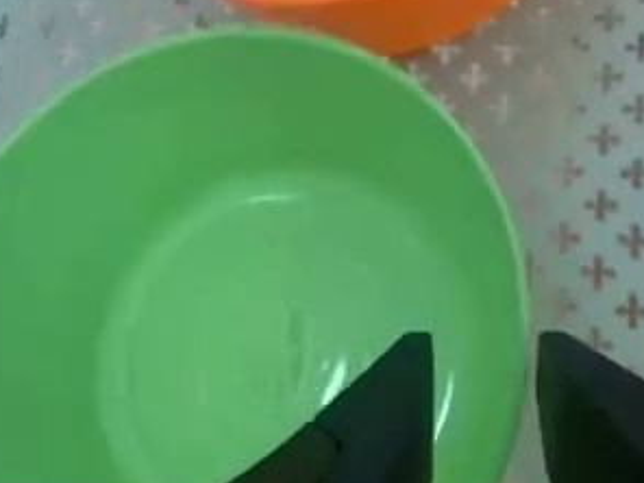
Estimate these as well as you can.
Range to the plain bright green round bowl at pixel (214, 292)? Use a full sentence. Looking through the camera, the plain bright green round bowl at pixel (214, 292) is about 0.176 m away.
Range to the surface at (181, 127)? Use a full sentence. Looking through the camera, the surface at (181, 127) is about 0.162 m away.
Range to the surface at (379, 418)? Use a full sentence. Looking through the camera, the surface at (379, 418) is about 0.076 m away.
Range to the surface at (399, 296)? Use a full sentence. Looking through the camera, the surface at (399, 296) is about 0.160 m away.
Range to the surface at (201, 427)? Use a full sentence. Looking through the camera, the surface at (201, 427) is about 0.168 m away.
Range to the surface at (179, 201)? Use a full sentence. Looking through the camera, the surface at (179, 201) is about 0.175 m away.
